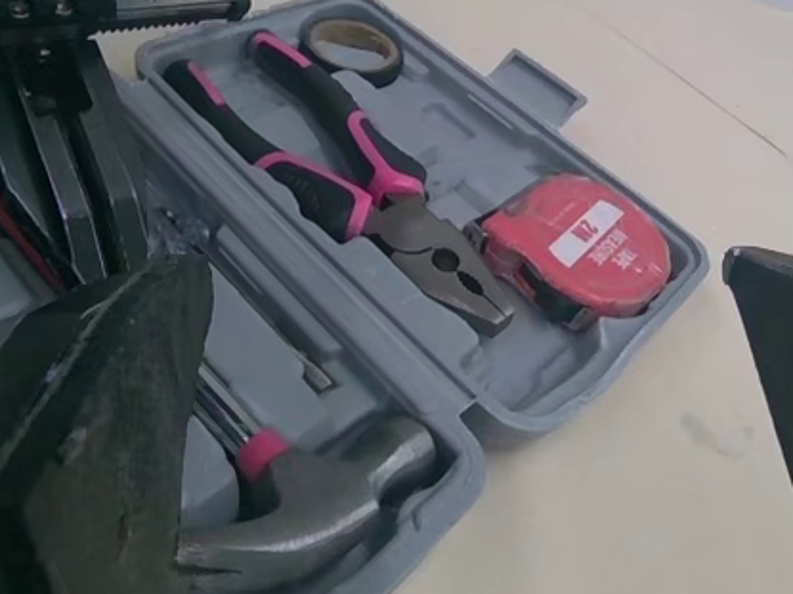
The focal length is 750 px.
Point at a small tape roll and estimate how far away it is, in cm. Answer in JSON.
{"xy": [346, 41], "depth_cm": 33.1}
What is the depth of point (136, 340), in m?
0.073
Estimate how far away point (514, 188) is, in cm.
28.2
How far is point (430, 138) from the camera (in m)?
0.297
